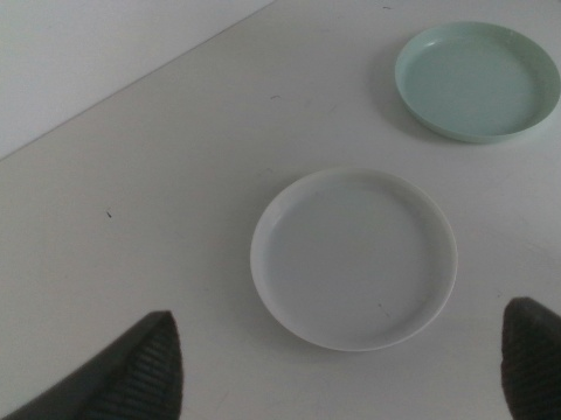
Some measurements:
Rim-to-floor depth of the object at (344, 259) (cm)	1.6
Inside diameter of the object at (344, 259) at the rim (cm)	18.8
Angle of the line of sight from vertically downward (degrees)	37
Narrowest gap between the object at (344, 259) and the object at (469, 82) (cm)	8.9
